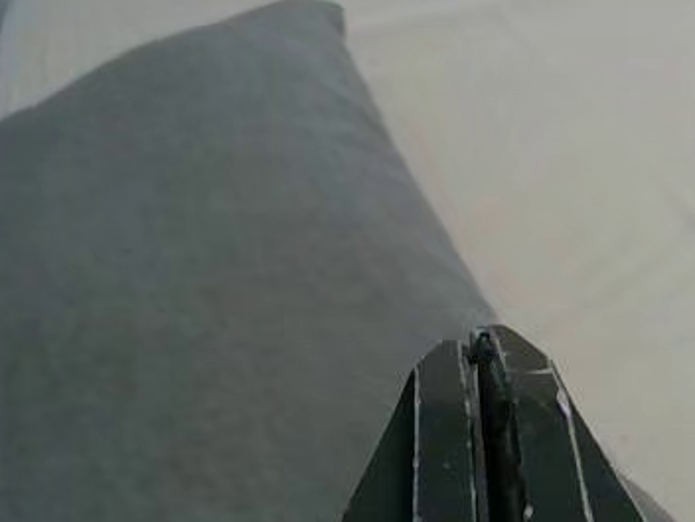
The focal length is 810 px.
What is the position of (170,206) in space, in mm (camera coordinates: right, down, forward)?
(-70, -21, 328)

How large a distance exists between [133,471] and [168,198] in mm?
119

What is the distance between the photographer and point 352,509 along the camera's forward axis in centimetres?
7.6

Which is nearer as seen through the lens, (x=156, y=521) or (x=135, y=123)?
(x=156, y=521)

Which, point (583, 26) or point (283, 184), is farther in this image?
point (583, 26)

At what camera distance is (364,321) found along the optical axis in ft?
0.880

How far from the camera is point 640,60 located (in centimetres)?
49.2

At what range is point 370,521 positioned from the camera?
74 mm

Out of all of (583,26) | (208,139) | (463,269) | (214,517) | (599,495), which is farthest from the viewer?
(583,26)

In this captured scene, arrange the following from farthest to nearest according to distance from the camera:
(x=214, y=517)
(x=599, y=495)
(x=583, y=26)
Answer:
(x=583, y=26), (x=214, y=517), (x=599, y=495)

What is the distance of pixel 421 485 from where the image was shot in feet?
0.241

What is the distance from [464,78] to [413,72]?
0.038 metres

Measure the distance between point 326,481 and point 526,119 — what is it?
30.9 cm

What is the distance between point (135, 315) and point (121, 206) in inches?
2.49

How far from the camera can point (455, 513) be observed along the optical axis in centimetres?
7.0

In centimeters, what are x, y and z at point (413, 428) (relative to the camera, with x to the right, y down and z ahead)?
(0.7, 1.7, 8.2)

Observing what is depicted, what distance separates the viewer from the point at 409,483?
0.251 feet

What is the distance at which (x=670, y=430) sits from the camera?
1.055ft

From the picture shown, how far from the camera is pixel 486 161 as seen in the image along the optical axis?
464 mm

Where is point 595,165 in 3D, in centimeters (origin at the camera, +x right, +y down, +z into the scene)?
(13.9, -5.3, 43.8)

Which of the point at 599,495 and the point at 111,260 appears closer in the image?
the point at 599,495

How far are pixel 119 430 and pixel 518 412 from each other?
0.689ft

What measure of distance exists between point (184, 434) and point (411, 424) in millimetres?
187
